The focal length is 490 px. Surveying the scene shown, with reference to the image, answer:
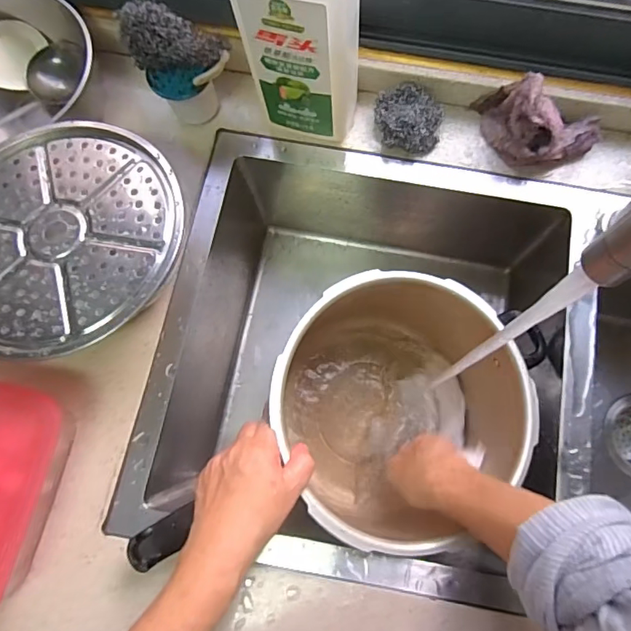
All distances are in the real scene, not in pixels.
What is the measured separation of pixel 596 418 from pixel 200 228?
0.532m

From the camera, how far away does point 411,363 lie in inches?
24.49

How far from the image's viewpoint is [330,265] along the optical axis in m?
0.693

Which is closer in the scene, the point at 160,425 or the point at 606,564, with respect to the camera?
the point at 606,564

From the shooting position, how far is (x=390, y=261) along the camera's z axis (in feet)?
2.203

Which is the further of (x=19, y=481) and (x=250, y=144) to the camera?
(x=250, y=144)

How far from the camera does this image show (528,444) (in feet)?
1.544

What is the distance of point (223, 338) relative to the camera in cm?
60.7

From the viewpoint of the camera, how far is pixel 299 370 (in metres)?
0.605

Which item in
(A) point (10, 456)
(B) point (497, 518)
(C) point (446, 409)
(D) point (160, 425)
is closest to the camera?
(B) point (497, 518)

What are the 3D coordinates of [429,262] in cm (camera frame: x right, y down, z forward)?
(16.3, -7.7, 67.7)

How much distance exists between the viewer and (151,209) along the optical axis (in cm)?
41.2

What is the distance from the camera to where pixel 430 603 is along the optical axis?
1.375ft

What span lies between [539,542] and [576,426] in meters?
0.163

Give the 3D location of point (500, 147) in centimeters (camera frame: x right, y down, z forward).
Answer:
(19.7, -17.9, 49.8)

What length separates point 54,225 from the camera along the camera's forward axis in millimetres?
419

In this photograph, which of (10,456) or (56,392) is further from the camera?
(56,392)

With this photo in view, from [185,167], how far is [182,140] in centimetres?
3.2

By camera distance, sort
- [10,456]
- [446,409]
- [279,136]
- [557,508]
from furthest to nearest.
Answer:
[446,409] > [279,136] > [10,456] > [557,508]

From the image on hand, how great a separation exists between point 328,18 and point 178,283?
27.9cm

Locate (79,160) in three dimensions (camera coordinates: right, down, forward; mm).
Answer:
(-203, -136, 435)

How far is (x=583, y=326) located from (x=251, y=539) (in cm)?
34.8

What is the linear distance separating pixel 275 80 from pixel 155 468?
36.9 centimetres
